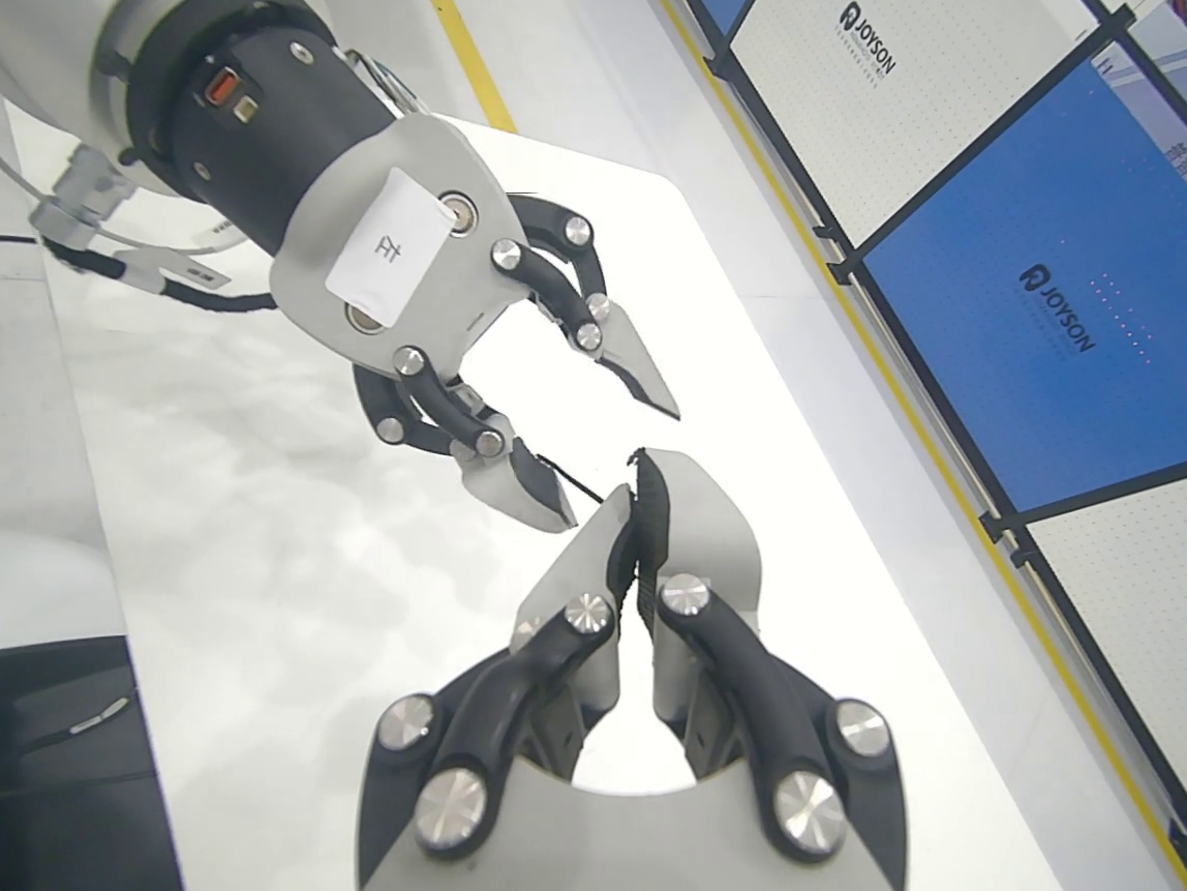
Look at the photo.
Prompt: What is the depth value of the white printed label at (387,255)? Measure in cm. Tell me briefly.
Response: Estimated at 13.3 centimetres.

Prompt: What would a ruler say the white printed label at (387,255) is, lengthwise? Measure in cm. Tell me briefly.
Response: Probably 3.9 centimetres.

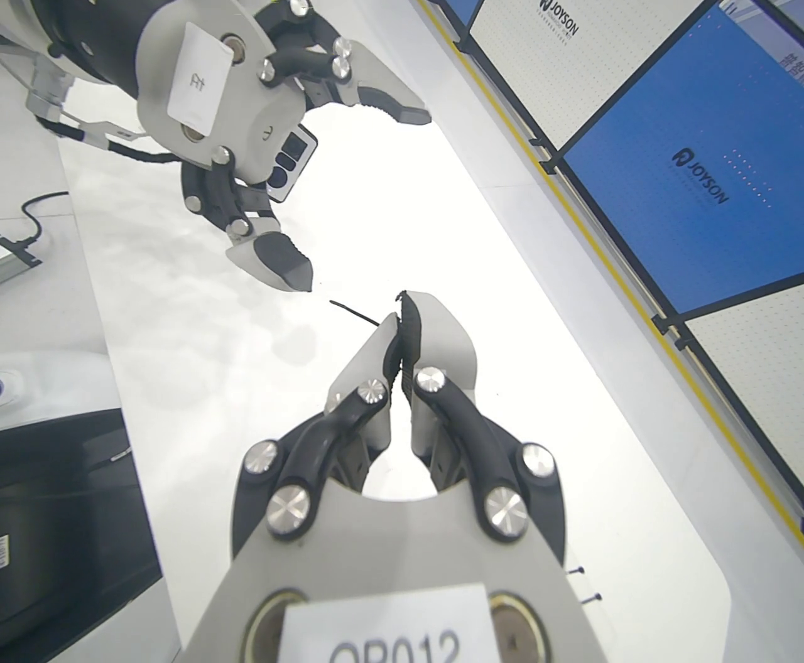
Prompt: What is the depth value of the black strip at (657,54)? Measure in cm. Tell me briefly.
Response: Estimated at 161.3 centimetres.

